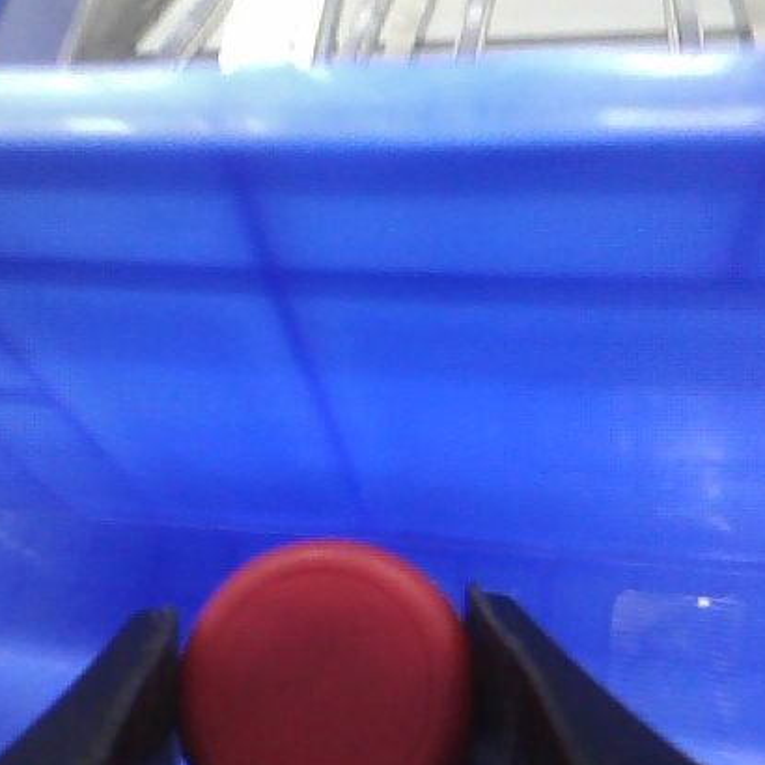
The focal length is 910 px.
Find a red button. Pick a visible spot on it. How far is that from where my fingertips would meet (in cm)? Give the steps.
Where the fingertips would meet: at (322, 671), depth: about 11.7 cm
Red button: at (329, 667), depth: about 11.0 cm
Ahead = object depth - fingertip depth = 11.0 - 11.7 = -0.7 cm
Right of the fingertips: about 0.1 cm
Down from the fingertips: about -0.3 cm
Total distance = sqrt(ahead^2 + right^2 + down^2) = sqrt((-0.7)^2 + 0.1^2 + (-0.3)^2) = 0.8 cm
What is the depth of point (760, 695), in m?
0.219
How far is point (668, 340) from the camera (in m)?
0.148
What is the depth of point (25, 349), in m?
0.187
